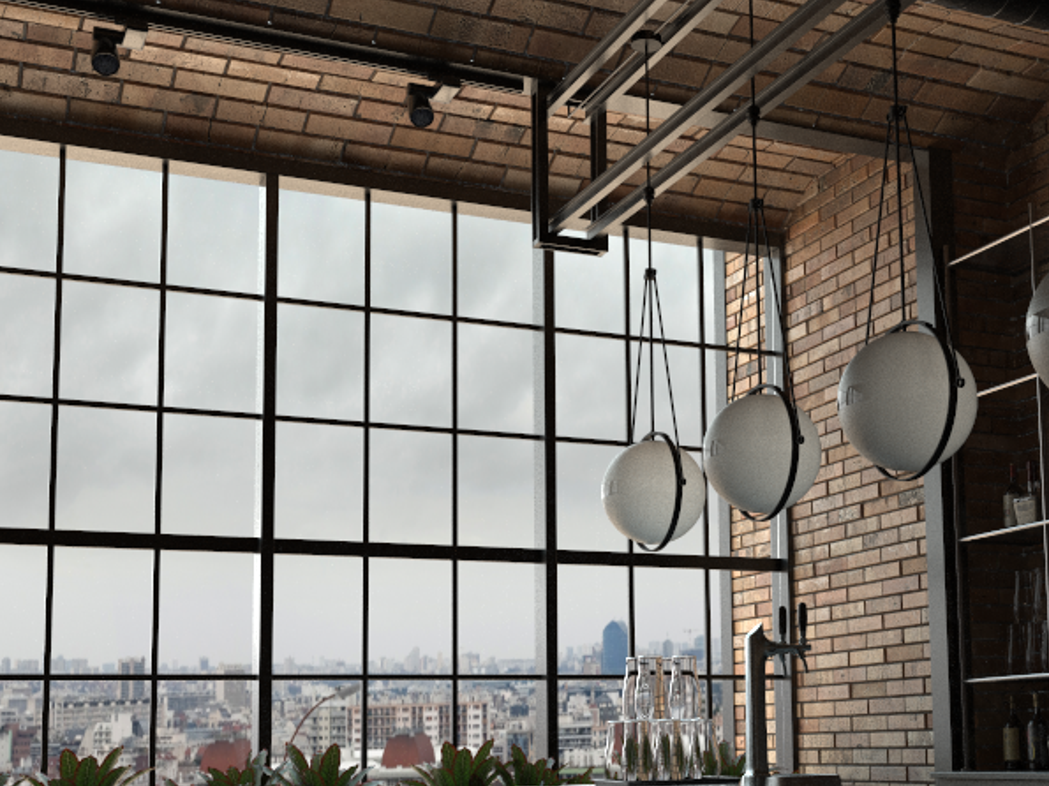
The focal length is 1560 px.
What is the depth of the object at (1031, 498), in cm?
616.6
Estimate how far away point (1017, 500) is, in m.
6.30
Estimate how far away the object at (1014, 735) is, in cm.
625.2
